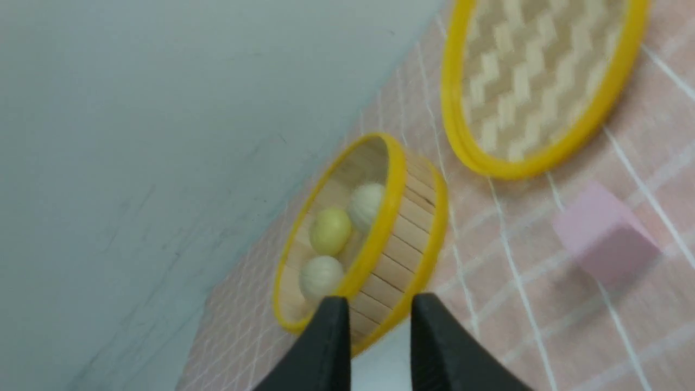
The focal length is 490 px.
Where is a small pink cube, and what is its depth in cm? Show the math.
Pixel: (609, 243)
Endpoints: (574, 200), (633, 274)
Size in the image = √((633 - 574)² + (274 - 200)²) = 95 px
True size ≈ 5.1 cm
Distance = focal length × true size / size in the image = 490 × 5.1 / 95 = 26.3 cm
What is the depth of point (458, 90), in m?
0.49
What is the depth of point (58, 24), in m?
0.75
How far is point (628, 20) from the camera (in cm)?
29.8
